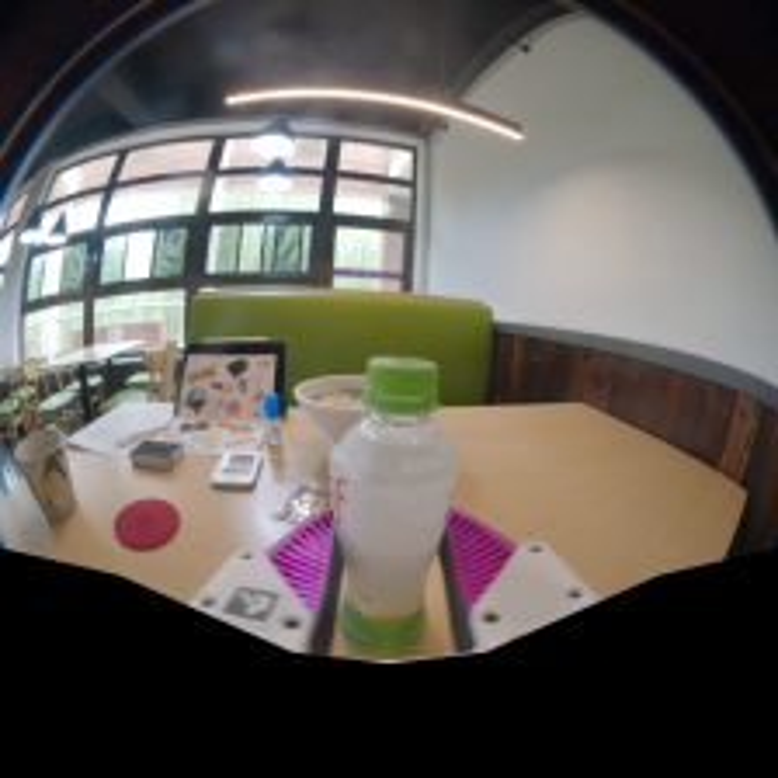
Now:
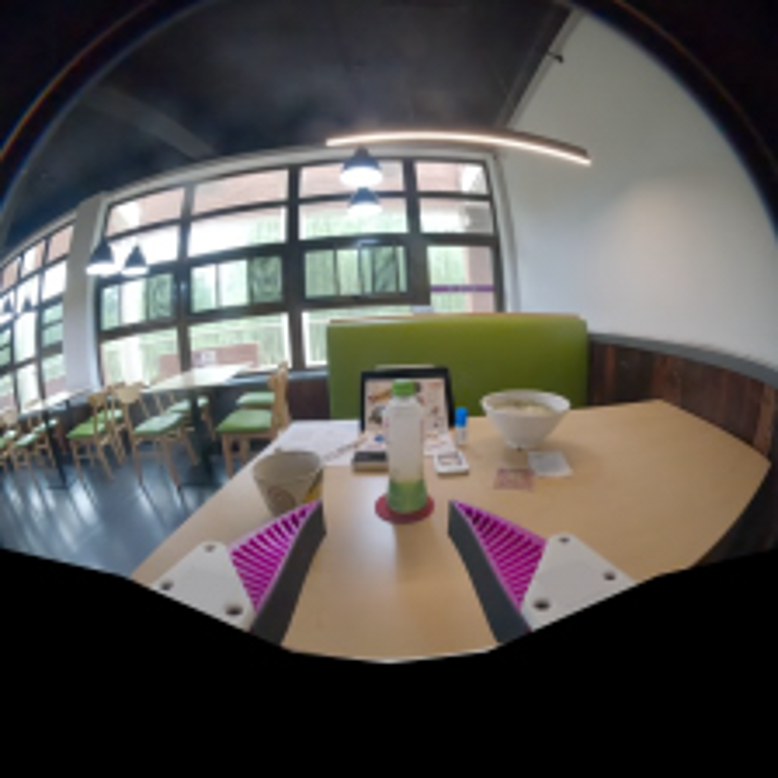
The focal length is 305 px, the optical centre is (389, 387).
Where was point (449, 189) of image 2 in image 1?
[373, 172]
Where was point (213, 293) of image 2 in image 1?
[120, 265]
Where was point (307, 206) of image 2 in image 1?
[224, 179]
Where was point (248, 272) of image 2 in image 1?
[154, 244]
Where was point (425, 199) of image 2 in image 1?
[344, 180]
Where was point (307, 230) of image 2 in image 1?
[218, 204]
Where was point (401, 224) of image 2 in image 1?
[313, 202]
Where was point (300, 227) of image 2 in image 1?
[212, 200]
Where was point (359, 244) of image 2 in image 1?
[266, 220]
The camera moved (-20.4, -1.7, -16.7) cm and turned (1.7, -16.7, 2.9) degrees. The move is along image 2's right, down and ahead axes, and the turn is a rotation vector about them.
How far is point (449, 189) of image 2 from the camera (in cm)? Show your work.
In image 1: (373, 172)
Lens distortion: too large to triangulate
Depth by eye ≈ 288.6 cm
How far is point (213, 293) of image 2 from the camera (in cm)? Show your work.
In image 1: (120, 265)
Lens distortion: too large to triangulate
Depth by eye ≈ 283.6 cm
